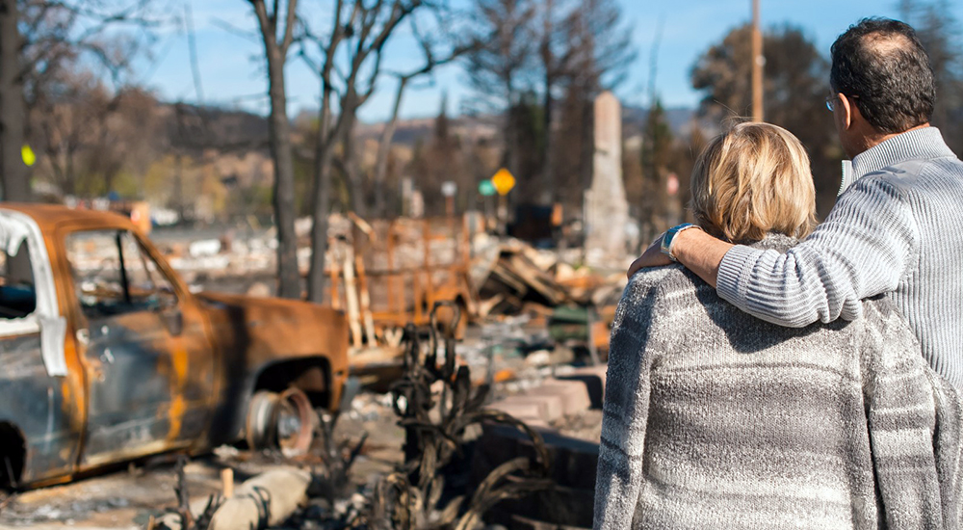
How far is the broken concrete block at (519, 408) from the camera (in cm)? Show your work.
Edge pixels: (487, 406), (543, 419)
Actual size ≈ 32.1 cm
Size in pixels = √((543 − 487)² + (419 − 406)²) = 57 px
Focal length ≈ 890 px
Distance = focal length × actual size / size in pixels = 890 × 32.1 / 57 = 501.2 cm
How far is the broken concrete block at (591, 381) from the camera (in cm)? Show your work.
Edge pixels: (555, 377), (606, 377)
Actual size ≈ 33.7 cm
Size in pixels = 606 − 555 = 51 px
Distance = focal length × actual size / size in pixels = 890 × 33.7 / 51 = 588.1 cm
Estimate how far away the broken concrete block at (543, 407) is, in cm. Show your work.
Edge pixels: (504, 400), (562, 401)
Actual size ≈ 34.2 cm
Size in pixels = √((562 − 504)² + (401 − 400)²) = 58 px
Distance = focal length × actual size / size in pixels = 890 × 34.2 / 58 = 524.8 cm
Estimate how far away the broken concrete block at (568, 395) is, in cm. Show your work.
Edge pixels: (527, 392), (589, 397)
Actual size ≈ 39.6 cm
Size in pixels = √((589 − 527)² + (397 − 392)²) = 62 px
Distance = focal length × actual size / size in pixels = 890 × 39.6 / 62 = 568.5 cm
